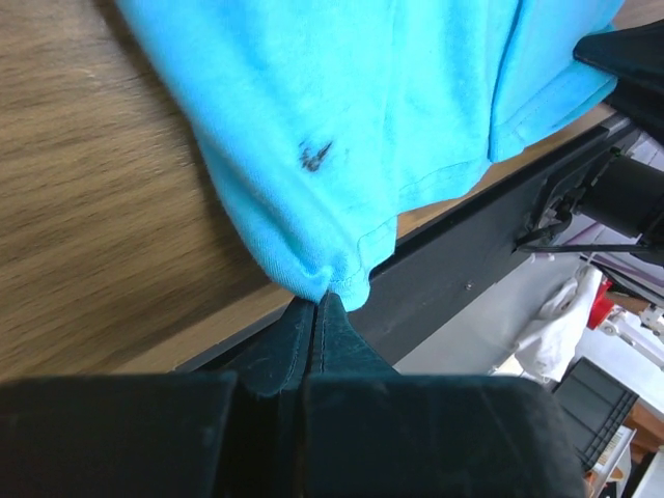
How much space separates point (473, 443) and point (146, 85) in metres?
0.09

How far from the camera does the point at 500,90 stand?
0.576ft

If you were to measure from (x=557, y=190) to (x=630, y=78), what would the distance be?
0.14 metres

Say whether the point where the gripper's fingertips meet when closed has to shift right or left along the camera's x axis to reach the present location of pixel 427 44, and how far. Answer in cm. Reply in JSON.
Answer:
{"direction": "right", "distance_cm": 3.6}

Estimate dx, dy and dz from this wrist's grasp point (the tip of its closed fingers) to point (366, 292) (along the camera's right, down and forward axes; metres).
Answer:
(0.018, -0.002, 0.005)

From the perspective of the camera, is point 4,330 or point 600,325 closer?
point 4,330

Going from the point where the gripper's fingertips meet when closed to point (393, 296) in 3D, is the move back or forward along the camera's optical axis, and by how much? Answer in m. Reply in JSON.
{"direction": "forward", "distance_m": 0.092}

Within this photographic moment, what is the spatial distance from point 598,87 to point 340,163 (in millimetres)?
168

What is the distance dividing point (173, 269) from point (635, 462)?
3.33m

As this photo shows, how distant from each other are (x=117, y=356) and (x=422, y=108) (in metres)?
0.13

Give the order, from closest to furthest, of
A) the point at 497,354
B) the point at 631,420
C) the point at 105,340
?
1. the point at 105,340
2. the point at 497,354
3. the point at 631,420

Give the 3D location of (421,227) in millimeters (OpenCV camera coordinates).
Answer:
(48, -15, 227)

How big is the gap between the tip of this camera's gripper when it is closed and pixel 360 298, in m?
0.02

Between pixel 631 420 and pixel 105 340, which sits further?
pixel 631 420

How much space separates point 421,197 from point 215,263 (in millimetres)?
94

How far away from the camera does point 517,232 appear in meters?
0.35

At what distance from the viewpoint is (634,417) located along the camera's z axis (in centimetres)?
245.8

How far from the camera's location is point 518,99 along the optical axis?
0.19 m

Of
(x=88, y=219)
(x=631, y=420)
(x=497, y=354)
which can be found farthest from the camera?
(x=631, y=420)

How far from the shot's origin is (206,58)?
0.08 m

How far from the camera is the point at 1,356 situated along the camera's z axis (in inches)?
3.80

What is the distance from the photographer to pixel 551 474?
0.03m

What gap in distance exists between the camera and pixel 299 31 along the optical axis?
0.10m

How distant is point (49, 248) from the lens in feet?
0.29

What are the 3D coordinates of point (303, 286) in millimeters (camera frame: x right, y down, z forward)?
(-10, 10, 127)

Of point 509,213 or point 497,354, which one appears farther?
point 497,354

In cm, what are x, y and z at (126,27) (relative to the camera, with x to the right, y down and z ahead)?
(-4.0, -4.3, 7.6)
